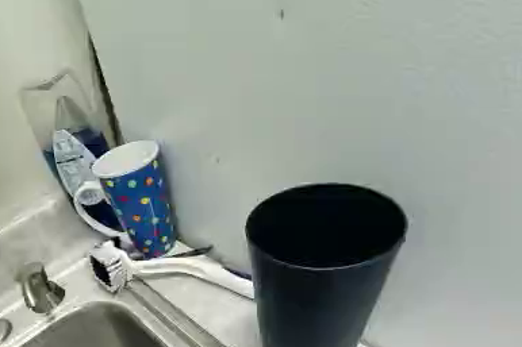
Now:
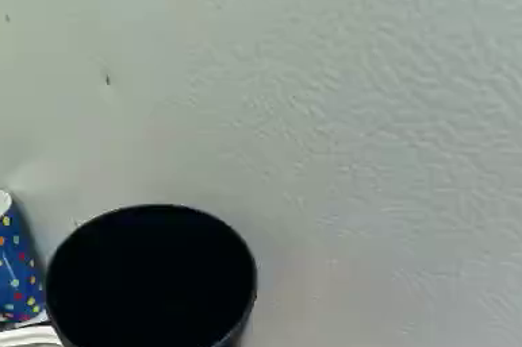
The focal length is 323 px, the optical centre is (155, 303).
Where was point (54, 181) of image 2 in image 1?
[206, 120]
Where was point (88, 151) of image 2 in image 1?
[248, 85]
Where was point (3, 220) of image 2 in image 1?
[153, 164]
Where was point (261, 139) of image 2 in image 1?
[427, 43]
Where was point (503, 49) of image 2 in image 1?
out of view
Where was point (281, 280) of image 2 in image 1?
[432, 176]
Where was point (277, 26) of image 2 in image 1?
out of view
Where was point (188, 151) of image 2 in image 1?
[352, 66]
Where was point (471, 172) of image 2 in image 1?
out of view
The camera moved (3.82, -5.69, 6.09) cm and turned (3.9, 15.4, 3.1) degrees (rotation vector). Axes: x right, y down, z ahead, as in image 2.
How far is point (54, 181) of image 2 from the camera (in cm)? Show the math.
In image 1: (206, 120)
Lens distortion: small
With the camera's turn undone = (206, 120) rotated by (-3.9, -15.4, -3.1) degrees = (109, 148)
Shift in x = 109 - 54 = 55 px
Pixels from centre = 109 - 155 = -46 px
Depth = (focal length * move right - pixels from centre * move ahead) / shift = (323 * 3.82 - (-46) * 6.09) / 55 = (1233.86 - (-280.14)) / 55 = 1514 / 55 = 27.5 cm
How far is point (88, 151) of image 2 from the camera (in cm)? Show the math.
In image 1: (248, 85)
Lens distortion: small
With the camera's turn undone = (248, 85) rotated by (-3.9, -15.4, -3.1) degrees = (147, 120)
Shift in x = 147 - 88 = 59 px
Pixels from centre = 147 - 155 = -8 px
Depth = (focal length * move right - pixels from centre * move ahead) / shift = (323 * 3.82 - (-8) * 6.09) / 59 = (1233.86 - (-48.72)) / 59 = 1282.58 / 59 = 21.7 cm
